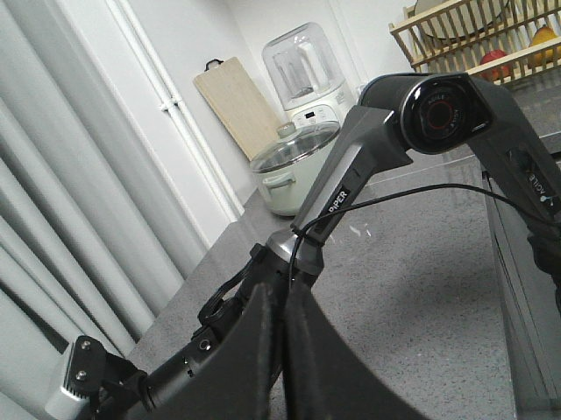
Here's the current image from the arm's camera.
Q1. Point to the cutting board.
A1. (237, 104)

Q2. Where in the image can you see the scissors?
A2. I can't see the scissors here.

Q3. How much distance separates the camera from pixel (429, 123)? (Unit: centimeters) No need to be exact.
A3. The depth is 33 centimeters.

